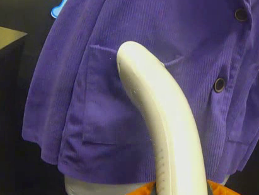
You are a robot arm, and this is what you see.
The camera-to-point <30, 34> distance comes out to 0.72 m.
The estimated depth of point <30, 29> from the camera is 0.71 m.
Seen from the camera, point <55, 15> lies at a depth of 0.71 m.
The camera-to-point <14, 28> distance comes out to 0.68 m.
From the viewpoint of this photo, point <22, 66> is 0.75 m away.
